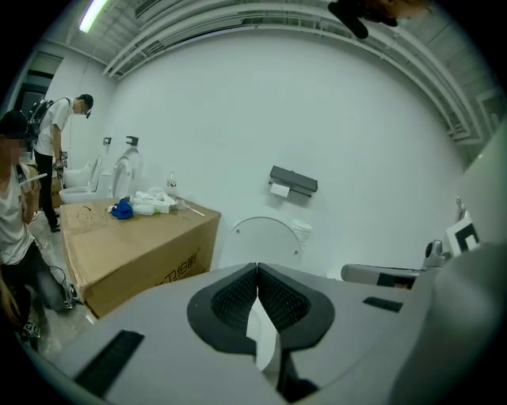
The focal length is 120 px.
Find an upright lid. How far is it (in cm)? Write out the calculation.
Pixel: (265, 242)
Edge pixels: (225, 242), (298, 241)
Apparent size = sqrt((298 - 225)^2 + (242 - 241)^2) = 73 px
Physical size ≈ 33.0 cm
Depth = focal length * physical size / apparent size = 120 * 33.0 / 73 = 54.2 cm
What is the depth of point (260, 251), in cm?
51.4
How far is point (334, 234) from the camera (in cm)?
72.8
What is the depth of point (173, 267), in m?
0.45
